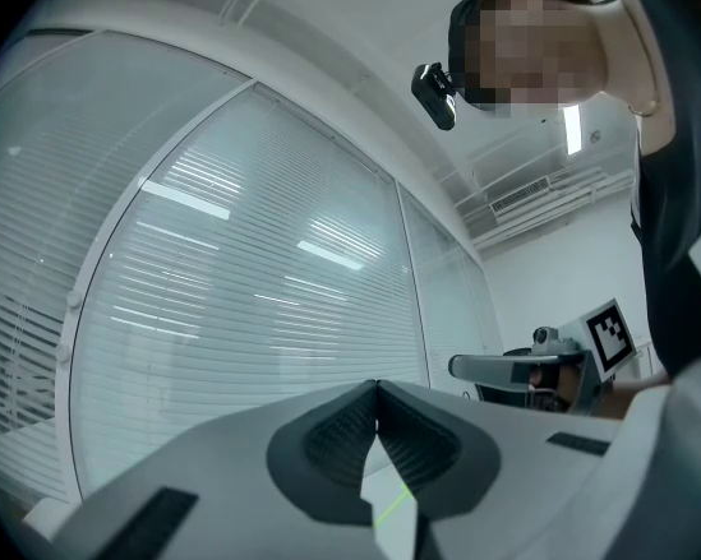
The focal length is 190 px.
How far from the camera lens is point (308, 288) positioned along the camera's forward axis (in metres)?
0.560

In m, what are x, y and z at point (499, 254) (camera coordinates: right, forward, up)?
(2.432, 2.600, 0.435)

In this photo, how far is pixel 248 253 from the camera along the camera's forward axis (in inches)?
18.70

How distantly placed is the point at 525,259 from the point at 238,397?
3536 mm

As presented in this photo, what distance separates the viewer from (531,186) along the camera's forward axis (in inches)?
71.76

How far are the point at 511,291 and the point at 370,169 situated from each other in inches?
105.58

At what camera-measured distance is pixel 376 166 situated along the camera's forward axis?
1.204 meters

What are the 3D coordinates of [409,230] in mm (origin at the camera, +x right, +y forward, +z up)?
(368, 1162, 319)

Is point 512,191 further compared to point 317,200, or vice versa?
point 512,191

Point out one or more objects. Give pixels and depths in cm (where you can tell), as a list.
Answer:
- strip light (572, 130)
- ceiling air vent (526, 194): 190.0 cm

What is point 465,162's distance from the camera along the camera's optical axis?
2.141 m

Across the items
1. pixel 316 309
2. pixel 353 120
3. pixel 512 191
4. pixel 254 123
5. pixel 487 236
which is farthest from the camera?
pixel 487 236

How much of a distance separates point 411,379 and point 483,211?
331.8 centimetres

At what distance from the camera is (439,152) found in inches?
82.02

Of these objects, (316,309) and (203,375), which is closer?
(203,375)

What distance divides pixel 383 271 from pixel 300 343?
490 millimetres

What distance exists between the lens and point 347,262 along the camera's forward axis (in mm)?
709

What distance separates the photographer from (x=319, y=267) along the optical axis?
61.6 centimetres
